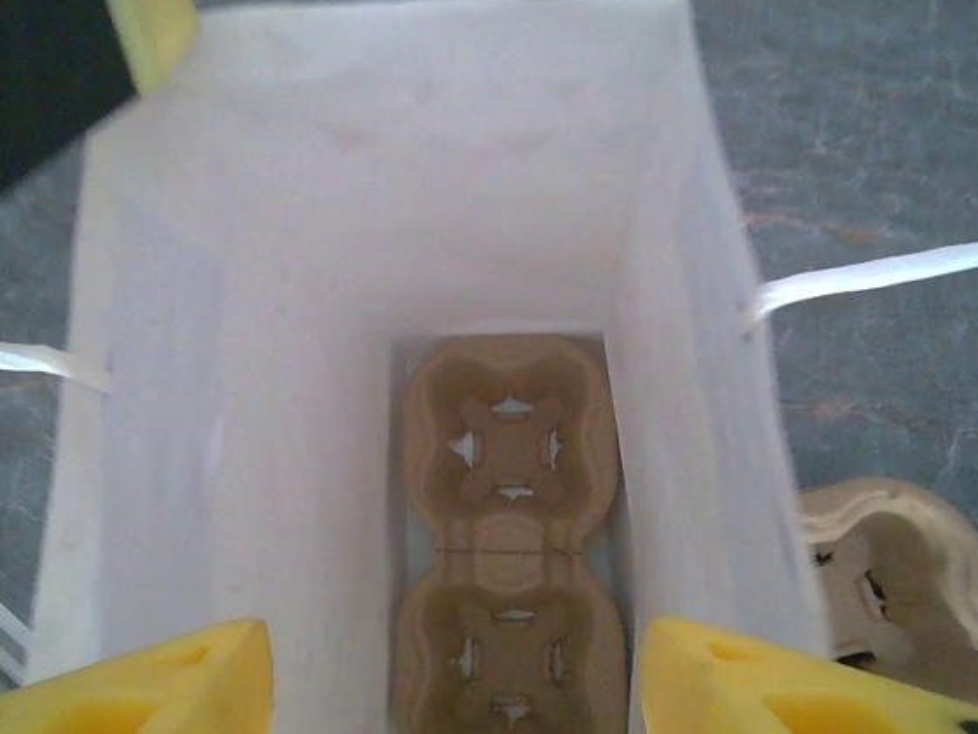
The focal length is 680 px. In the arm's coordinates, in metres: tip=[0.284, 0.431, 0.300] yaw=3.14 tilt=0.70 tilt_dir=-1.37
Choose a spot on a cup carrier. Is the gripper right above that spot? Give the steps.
Cup carrier: pixel (502, 558)
Going straight down, the gripper lands at: (538, 580)
Gap right in the image ≈ -0.016 m
Gap up in the image ≈ 0.010 m
Image right, in the arm's axes = (cos(yaw), sin(yaw)) = (cos(3.14), sin(3.14)) = (-1.000, 0.002)
Image up, in the arm's axes = (-sin(yaw), cos(yaw)) = (-0.002, -1.000)
Move = gap right × image right + gap up × image up = -0.016 × (-1.000, 0.002) + 0.010 × (-0.002, -1.000) = (0.016, -0.010) m
Target = tip + move = (0.284, 0.431) + (0.016, -0.010) = (0.300, 0.421) m
Distance to move = √(0.016² + (-0.010)²) = 0.019 m
Lined up (within 0.02 m)? 0.019 < 0.02, so yes
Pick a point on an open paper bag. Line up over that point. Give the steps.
Open paper bag: pixel (344, 190)
Going straight down, the gripper lands at: (538, 580)
Gap right in the image ≈ -0.044 m
Gap up in the image ≈ 0.115 m
Image right, in the arm's axes = (cos(yaw), sin(yaw)) = (cos(3.14), sin(3.14)) = (-1.000, 0.002)
Image up, in the arm's axes = (-sin(yaw), cos(yaw)) = (-0.002, -1.000)
Move = gap right × image right + gap up × image up = -0.044 × (-1.000, 0.002) + 0.115 × (-0.002, -1.000) = (0.044, -0.115) m
Target = tip + move = (0.284, 0.431) + (0.044, -0.115) = (0.328, 0.316) m
Distance to move = √(0.044² + (-0.115)²) = 0.123 m
Lined up before moving (within 0.02 m)? 0.123 ≥ 0.02, so no
